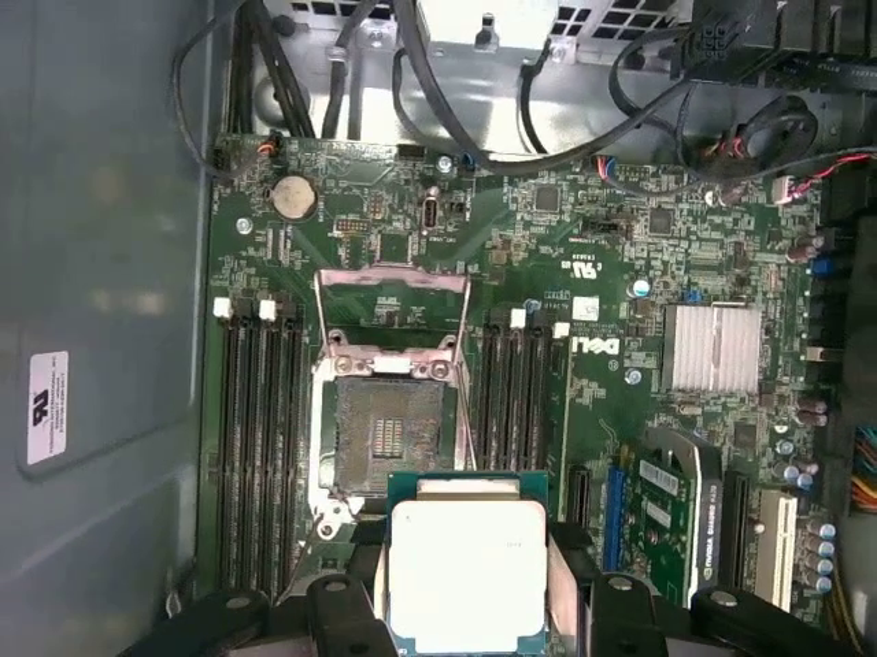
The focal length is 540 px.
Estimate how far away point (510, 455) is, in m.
0.272
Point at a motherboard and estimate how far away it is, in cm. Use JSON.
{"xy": [418, 311], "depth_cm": 26.8}
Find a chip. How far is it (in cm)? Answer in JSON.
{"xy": [546, 201], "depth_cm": 27.1}
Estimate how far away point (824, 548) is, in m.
0.276
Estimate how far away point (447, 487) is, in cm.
14.9
